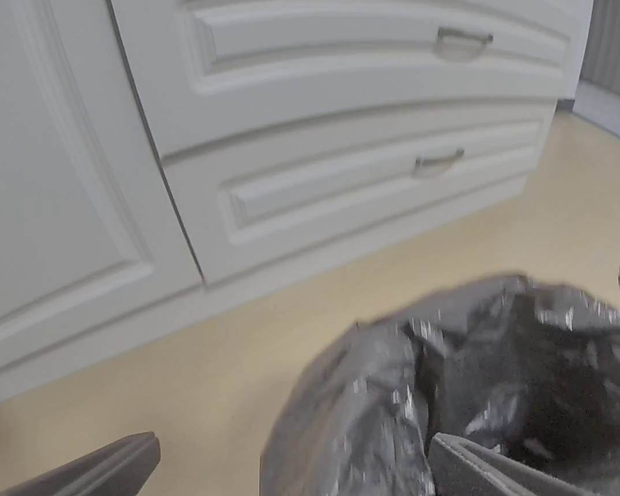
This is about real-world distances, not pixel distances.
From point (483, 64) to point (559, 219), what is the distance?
1.605 ft

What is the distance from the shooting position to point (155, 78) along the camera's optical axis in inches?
8.96

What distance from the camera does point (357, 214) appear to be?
0.453 m

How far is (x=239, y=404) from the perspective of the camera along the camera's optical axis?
337mm

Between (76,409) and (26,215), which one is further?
(76,409)

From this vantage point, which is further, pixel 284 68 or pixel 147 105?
pixel 284 68

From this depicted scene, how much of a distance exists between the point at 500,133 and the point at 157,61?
1.865ft

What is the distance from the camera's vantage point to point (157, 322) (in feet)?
1.294

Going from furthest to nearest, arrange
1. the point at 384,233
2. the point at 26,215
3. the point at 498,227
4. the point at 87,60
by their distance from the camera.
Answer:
the point at 498,227 > the point at 384,233 > the point at 26,215 > the point at 87,60

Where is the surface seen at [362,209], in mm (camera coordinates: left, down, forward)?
(-79, -59, 452)

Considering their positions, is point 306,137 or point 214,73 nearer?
point 214,73

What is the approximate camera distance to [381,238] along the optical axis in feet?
1.746

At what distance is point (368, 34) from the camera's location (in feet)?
0.962

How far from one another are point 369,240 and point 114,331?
0.433m

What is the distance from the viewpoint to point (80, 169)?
0.784ft

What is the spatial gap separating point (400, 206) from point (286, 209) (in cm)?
20.5

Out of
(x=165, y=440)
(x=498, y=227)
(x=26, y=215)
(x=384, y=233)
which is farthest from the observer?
(x=498, y=227)

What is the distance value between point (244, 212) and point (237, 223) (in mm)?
15

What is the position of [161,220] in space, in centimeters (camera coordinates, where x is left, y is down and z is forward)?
(16.4, -3.4, 31.2)

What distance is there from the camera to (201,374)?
1.213 ft

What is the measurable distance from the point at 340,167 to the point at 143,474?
37.9cm

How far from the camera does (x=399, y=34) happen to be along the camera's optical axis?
30.6cm

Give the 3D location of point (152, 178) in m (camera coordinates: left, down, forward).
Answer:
(0.159, -0.075, 0.282)
